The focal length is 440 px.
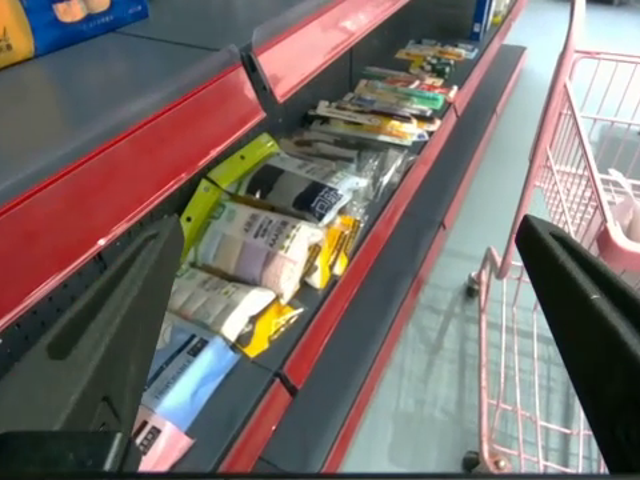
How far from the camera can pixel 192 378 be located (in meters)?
0.536

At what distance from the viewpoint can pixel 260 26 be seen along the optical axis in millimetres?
322

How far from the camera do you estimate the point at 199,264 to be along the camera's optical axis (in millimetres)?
707

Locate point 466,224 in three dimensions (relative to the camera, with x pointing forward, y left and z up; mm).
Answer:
(1513, -496, 49)

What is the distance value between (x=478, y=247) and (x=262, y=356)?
40.88 inches

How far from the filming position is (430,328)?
120.7 cm

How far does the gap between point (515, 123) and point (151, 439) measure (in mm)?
2025

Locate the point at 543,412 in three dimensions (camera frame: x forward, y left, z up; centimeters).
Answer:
(104.6, -53.3, -41.5)

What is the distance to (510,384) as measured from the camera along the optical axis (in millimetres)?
1093

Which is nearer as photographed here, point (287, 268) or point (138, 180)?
point (138, 180)

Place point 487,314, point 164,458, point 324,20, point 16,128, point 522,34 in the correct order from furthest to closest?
point 522,34
point 487,314
point 164,458
point 324,20
point 16,128

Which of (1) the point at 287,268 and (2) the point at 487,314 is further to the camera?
(2) the point at 487,314

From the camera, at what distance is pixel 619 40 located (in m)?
2.727

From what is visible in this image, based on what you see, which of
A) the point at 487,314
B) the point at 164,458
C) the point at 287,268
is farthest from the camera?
the point at 487,314

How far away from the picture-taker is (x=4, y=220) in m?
0.184

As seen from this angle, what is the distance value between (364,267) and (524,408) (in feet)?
2.019

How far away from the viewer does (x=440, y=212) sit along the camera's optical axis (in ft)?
4.451

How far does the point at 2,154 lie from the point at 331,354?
0.877 meters

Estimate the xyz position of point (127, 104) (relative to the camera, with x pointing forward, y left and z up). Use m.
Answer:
(0.233, 0.102, 0.071)

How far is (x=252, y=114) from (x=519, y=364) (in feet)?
3.574

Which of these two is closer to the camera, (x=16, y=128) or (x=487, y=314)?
(x=16, y=128)

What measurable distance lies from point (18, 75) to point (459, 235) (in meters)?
1.363

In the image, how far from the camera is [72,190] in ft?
0.676
